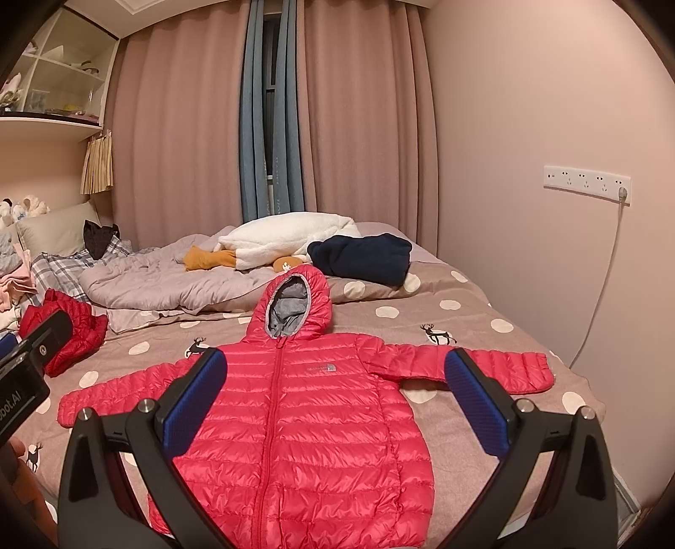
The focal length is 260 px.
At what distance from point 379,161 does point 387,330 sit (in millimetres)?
1140

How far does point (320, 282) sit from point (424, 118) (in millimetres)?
1340

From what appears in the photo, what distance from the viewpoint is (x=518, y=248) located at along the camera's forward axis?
929mm

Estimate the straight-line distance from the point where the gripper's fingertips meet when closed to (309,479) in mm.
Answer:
242

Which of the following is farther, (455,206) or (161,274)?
(455,206)

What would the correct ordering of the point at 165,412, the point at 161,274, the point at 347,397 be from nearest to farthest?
the point at 165,412, the point at 347,397, the point at 161,274

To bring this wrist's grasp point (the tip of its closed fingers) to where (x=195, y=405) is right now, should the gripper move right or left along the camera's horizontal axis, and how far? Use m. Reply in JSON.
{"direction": "left", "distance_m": 0.056}

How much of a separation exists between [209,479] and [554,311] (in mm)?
1135

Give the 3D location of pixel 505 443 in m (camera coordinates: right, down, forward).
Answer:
(0.055, 0.055, 0.059)

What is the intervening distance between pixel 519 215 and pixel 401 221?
788mm

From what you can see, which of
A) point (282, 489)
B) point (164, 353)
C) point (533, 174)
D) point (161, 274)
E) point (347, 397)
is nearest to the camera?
point (282, 489)

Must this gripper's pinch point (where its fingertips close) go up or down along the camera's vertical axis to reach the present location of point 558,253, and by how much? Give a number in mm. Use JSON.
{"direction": "up", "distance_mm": 125}

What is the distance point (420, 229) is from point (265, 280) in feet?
3.839

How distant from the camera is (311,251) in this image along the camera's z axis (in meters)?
0.811

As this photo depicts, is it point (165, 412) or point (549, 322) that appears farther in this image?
point (549, 322)

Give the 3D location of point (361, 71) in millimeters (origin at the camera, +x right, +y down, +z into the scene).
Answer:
(143, -1238, 1197)

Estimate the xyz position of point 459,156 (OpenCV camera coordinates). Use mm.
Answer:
(684, -675, 1234)

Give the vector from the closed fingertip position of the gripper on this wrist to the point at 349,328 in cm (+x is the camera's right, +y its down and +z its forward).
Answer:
(2.7, 9.2, 51.5)

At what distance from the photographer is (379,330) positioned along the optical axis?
623 millimetres

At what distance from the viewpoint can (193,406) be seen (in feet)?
0.255

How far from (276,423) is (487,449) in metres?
0.346

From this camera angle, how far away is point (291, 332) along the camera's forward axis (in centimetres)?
60.2

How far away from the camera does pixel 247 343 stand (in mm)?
549

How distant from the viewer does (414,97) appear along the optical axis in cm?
127.4

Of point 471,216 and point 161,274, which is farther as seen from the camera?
point 471,216

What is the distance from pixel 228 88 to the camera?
115.2 centimetres

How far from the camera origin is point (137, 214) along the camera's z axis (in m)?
1.275
